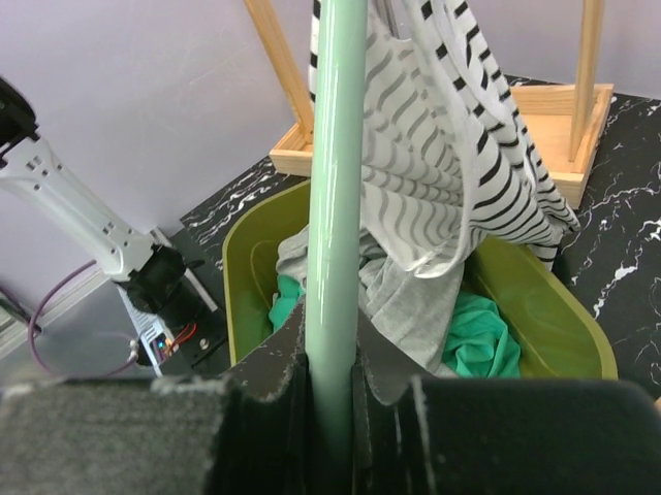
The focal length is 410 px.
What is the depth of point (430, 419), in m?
0.031
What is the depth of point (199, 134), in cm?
84.7
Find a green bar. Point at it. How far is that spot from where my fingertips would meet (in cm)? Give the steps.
Where the fingertips would meet: at (329, 304), depth: about 14.9 cm
Green bar: at (332, 299), depth: about 8.7 cm
Forward = object depth - fingertip depth = 8.7 - 14.9 = -6.2 cm
Right of the fingertips: about 0.1 cm
Down from the fingertips: about -0.9 cm
Total distance = sqrt(forward^2 + right^2 + down^2) = sqrt((-6.2)^2 + 0.1^2 + (-0.9)^2) = 6.3 cm
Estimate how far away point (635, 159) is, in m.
0.583
